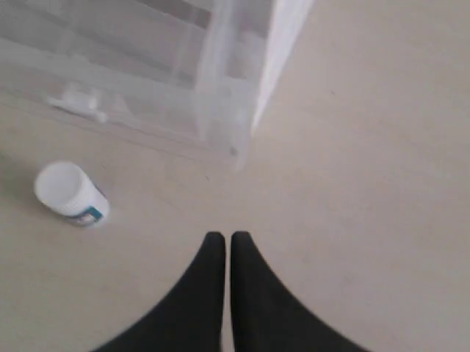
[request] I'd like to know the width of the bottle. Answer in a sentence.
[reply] That'd be about 1.4 inches.
